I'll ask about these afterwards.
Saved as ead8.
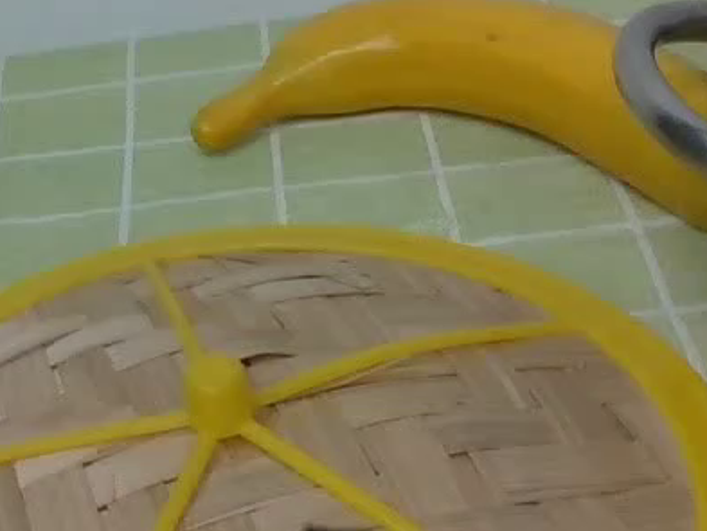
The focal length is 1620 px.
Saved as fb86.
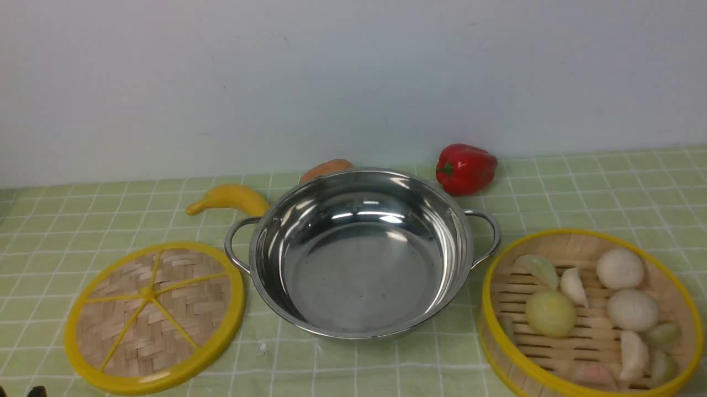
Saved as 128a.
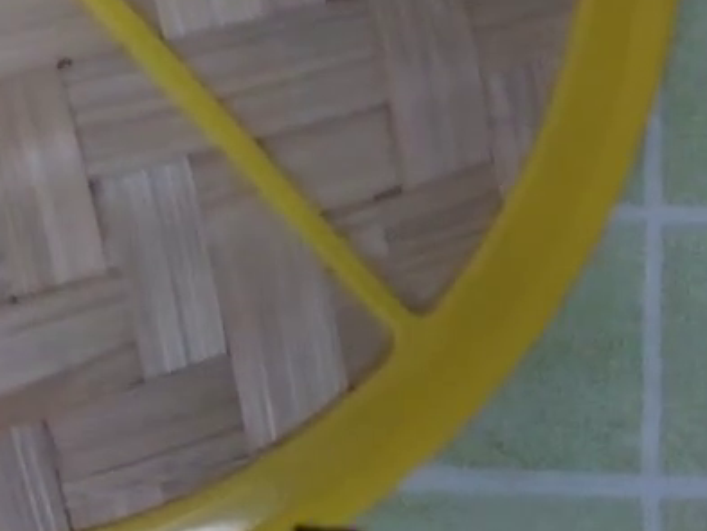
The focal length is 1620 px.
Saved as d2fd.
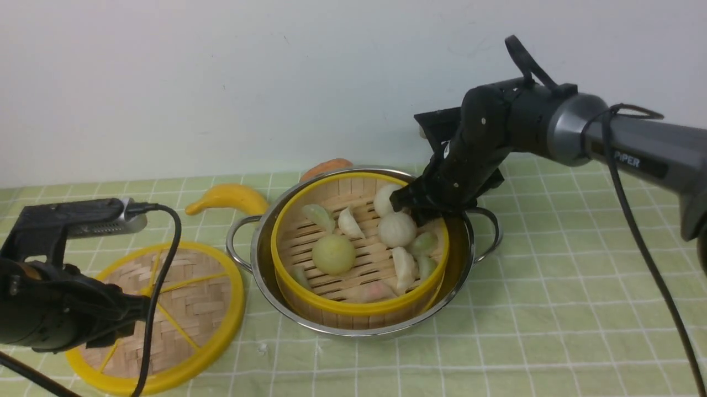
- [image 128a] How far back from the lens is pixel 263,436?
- From the lens, pixel 263,436 is about 218mm away.
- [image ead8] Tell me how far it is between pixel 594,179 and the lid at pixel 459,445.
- In the real scene, pixel 594,179 and the lid at pixel 459,445 are separated by 138mm, point to point.
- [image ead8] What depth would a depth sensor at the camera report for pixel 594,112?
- The range from the camera to pixel 594,112 is 457mm.
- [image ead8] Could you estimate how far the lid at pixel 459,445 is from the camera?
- The camera's distance to the lid at pixel 459,445 comes out to 348mm.
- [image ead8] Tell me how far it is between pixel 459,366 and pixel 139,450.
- The distance of pixel 459,366 from pixel 139,450 is about 76mm.
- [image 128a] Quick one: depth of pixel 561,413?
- Measured from the camera, pixel 561,413 is 243mm away.
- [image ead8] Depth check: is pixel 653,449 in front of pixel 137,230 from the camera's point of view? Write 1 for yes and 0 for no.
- 1
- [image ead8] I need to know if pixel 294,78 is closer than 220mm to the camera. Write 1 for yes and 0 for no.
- 0
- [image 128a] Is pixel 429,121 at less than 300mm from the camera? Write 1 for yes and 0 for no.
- 1
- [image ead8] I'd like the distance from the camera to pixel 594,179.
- Measured from the camera, pixel 594,179 is 464mm away.
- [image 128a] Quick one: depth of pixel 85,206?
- The camera's distance to pixel 85,206 comes out to 208mm.
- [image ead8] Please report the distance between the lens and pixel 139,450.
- Pixel 139,450 sits 344mm from the camera.
